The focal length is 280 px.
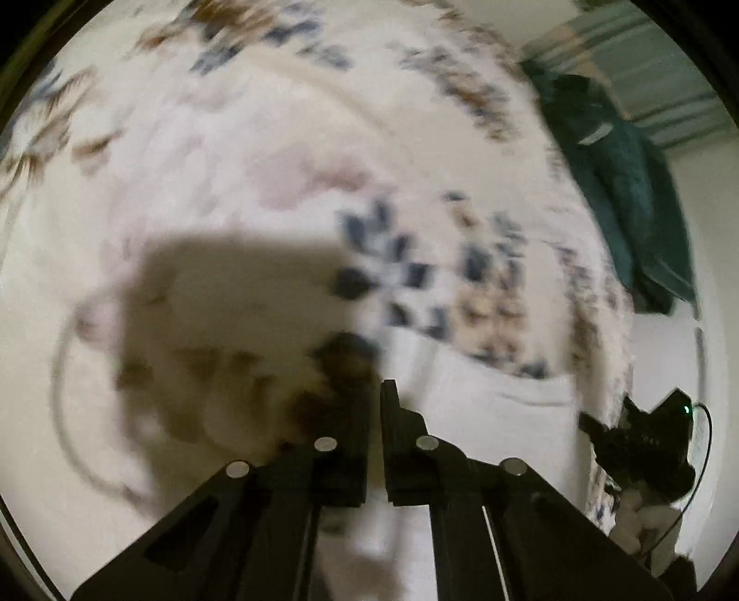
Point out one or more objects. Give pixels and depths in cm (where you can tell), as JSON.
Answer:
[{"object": "bed", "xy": [230, 139], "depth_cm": 11.1}, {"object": "dark teal garment", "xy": [619, 184]}, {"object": "small white garment", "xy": [466, 383], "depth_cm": 17.9}]

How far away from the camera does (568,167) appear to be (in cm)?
47.0

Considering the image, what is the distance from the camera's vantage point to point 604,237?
1.773 ft

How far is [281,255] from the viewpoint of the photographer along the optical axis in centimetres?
12.6

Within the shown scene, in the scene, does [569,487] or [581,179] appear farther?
[581,179]

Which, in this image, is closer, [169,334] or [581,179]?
[169,334]

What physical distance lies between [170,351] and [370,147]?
162 millimetres

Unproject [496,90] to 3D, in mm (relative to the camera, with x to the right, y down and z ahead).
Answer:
(218, -390, 349)

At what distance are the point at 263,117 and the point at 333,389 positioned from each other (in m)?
0.150

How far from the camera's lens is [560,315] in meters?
0.292

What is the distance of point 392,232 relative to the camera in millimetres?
163

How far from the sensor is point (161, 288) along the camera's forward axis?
0.095 metres

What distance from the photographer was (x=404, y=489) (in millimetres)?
64

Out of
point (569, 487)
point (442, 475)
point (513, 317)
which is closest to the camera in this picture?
point (442, 475)

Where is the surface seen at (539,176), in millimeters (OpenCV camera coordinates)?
(253, -205, 339)

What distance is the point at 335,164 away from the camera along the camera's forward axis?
14.5cm

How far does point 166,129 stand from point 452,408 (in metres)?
0.231

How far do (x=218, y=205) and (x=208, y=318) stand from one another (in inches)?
2.00
